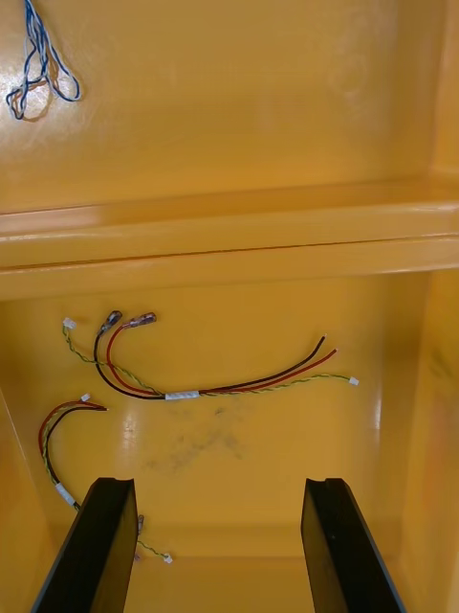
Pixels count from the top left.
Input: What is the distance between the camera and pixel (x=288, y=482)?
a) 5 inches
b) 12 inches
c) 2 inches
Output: b
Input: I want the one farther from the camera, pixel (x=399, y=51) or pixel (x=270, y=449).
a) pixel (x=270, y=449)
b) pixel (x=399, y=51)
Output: a
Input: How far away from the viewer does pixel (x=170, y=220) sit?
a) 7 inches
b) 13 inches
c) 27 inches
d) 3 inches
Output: a
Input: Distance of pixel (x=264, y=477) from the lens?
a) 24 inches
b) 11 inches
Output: b
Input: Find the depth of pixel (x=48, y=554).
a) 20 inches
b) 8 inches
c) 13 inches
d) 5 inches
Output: c
